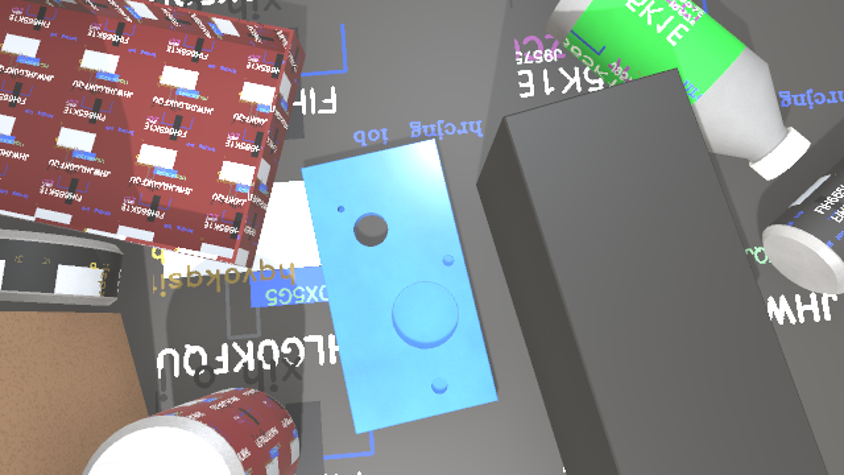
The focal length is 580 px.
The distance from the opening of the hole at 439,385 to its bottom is 4 millimetres.
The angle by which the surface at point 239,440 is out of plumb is 0°.
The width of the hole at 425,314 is 41 millimetres.
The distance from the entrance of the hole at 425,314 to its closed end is 5 millimetres.
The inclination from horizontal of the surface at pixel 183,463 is 0°.
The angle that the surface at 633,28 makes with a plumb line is 60°.
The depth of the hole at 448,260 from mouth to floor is 4 millimetres.
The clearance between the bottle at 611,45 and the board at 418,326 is 96 millimetres.
